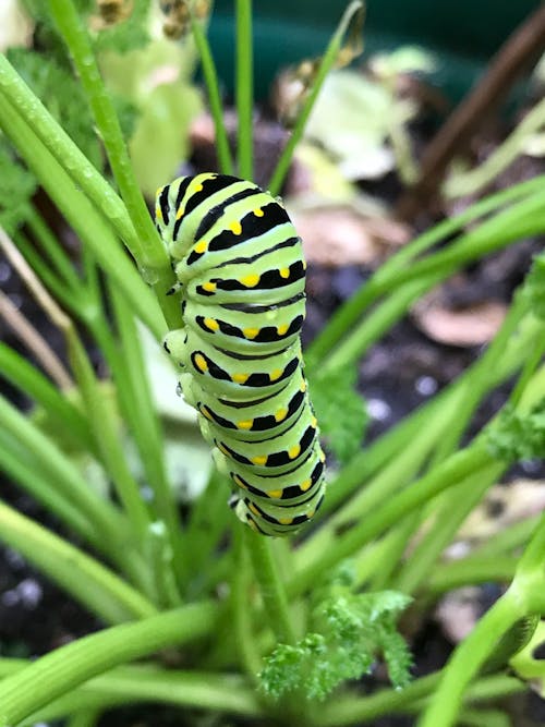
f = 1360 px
Q1. From the camera's point of view, is the leaf on soil near (459, 320) more than 500 mm away?
A1. nope

Q2. From the camera's point of view, is the caterpillar body segment more than 160 mm away?
A2. nope

Q3. From the camera's point of view, is the spot at pixel (387, 16) more than 200 mm away?
A3. yep

